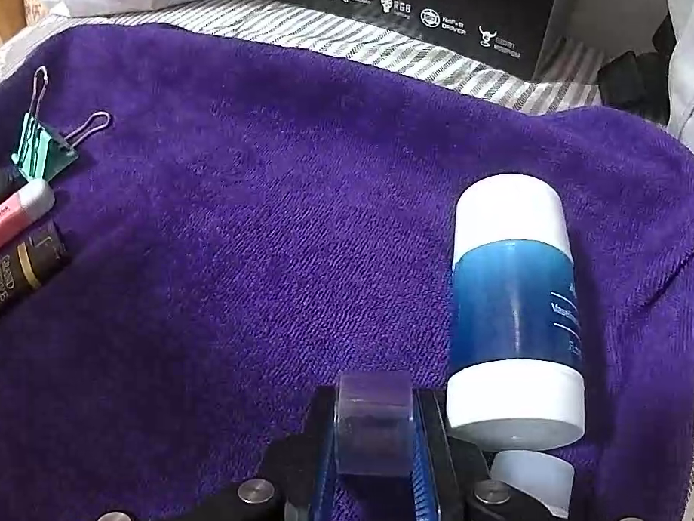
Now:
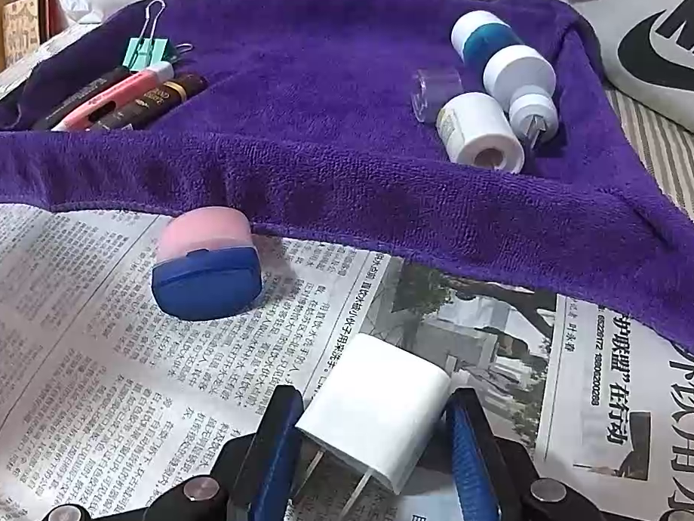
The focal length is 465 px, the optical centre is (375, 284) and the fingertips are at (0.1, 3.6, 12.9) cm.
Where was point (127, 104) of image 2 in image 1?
out of view
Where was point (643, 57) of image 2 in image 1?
out of view
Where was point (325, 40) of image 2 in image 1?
[285, 142]
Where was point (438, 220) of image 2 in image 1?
out of view
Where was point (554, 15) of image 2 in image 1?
[683, 202]
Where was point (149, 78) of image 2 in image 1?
[15, 219]
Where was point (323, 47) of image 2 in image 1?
[279, 158]
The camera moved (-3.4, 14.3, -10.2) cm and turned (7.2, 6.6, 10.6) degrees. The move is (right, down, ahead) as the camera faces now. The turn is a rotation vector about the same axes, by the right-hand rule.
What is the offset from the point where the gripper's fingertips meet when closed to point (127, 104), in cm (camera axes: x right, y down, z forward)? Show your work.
Match in image 1: out of view, so can't triangulate
Depth by eye ≈ 21.3 cm
Right of the camera ≈ -13.5 cm
Down from the camera ≈ -9.7 cm
Offset = (right, down, depth) - fingertips = (-13.5, -9.7, 21.3) - (0.1, 3.6, 12.9) = (-13.6, -13.3, 8.4) cm
If I closed now, would that point be between the fingertips? no
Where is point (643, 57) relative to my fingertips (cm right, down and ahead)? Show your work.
Match in image 1: out of view, so can't triangulate
Depth by eye ≈ 22.7 cm
Right of the camera ≈ 16.6 cm
Down from the camera ≈ -14.0 cm
Offset = (right, down, depth) - fingertips = (16.6, -14.0, 22.7) - (0.1, 3.6, 12.9) = (16.5, -17.6, 9.8) cm
If I closed now, would that point be between the fingertips? no
